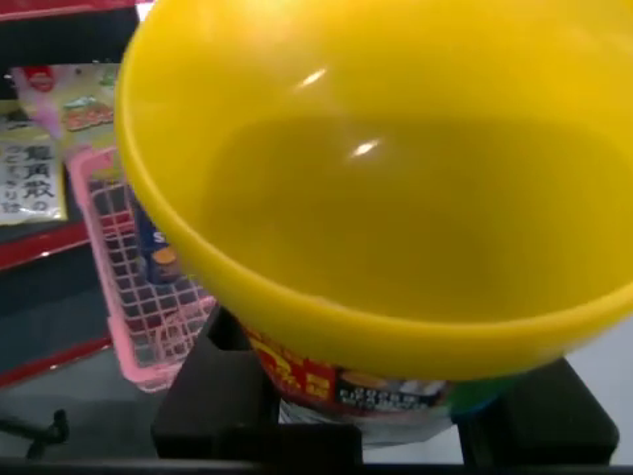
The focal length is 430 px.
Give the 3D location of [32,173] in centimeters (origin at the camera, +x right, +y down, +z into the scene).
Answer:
(-45.7, -10.3, 69.8)

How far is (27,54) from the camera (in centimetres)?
72.4

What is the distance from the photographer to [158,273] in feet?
1.75

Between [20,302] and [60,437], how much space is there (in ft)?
1.02

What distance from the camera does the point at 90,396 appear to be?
988 millimetres

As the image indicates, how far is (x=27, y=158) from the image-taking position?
0.71 m

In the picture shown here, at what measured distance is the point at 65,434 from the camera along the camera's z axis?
94.7cm

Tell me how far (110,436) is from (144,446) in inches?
3.12

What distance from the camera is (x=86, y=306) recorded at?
99.7 centimetres

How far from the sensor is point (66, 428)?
3.134 feet

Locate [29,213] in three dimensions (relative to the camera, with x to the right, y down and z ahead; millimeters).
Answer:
(-445, -38, 675)

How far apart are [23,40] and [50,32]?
0.04m

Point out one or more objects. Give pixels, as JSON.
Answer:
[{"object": "yellow-lidded can", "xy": [416, 172]}]

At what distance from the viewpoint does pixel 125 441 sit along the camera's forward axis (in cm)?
96.8

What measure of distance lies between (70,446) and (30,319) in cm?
29.3
